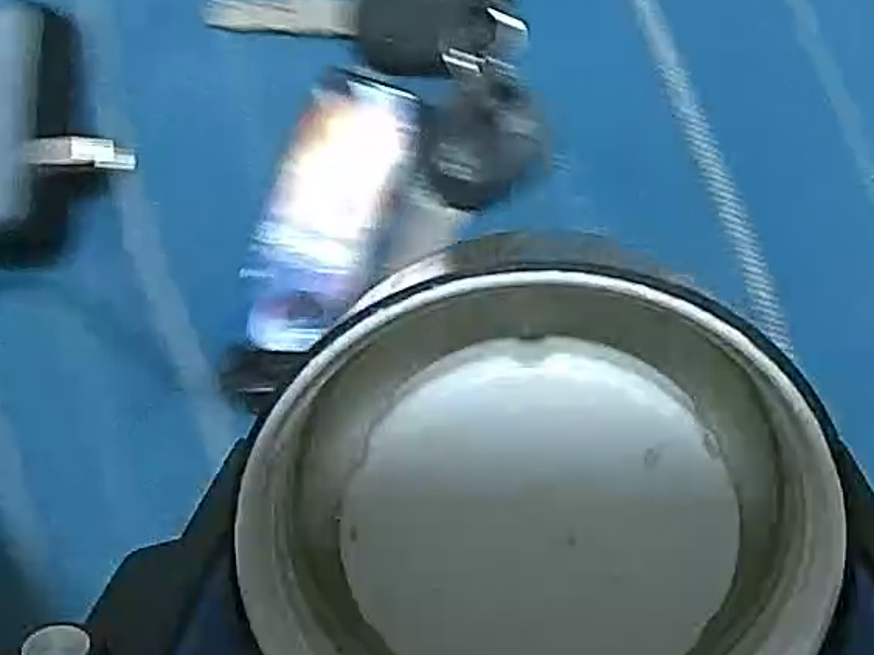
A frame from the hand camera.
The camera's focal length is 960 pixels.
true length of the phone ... 67 millimeters
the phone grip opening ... 29 millimeters
